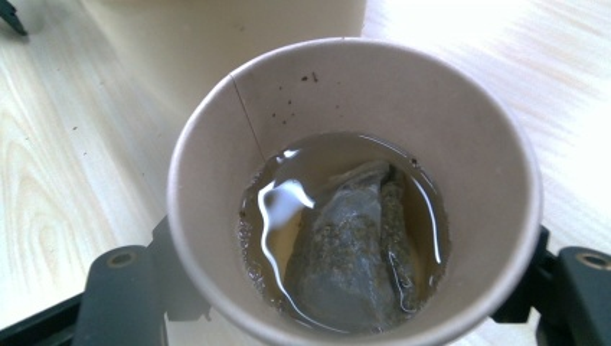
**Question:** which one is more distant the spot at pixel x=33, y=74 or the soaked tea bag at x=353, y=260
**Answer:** The spot at pixel x=33, y=74 is further away.

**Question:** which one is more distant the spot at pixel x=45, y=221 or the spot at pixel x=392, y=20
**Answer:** The spot at pixel x=392, y=20 is further away.

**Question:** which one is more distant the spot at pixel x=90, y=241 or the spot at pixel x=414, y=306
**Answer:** The spot at pixel x=90, y=241 is further away.

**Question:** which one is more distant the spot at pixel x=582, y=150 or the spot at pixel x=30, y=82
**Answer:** The spot at pixel x=30, y=82 is further away.

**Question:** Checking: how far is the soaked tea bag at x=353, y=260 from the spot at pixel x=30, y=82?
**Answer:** 34.5cm

